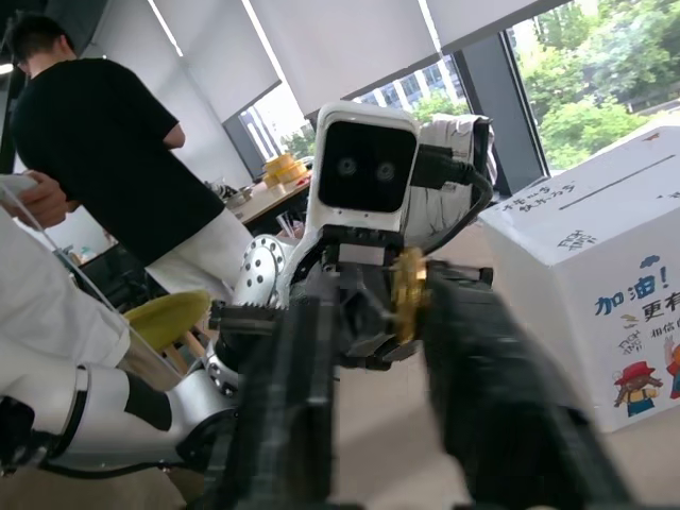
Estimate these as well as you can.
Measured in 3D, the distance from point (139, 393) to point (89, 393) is 0.034 m.
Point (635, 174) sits 0.314 m from the camera.
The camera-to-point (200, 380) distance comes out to 0.320 m.
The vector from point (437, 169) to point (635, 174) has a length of 0.209 m.
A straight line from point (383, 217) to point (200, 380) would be 0.214 m long.
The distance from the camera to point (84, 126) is 1.041 m.
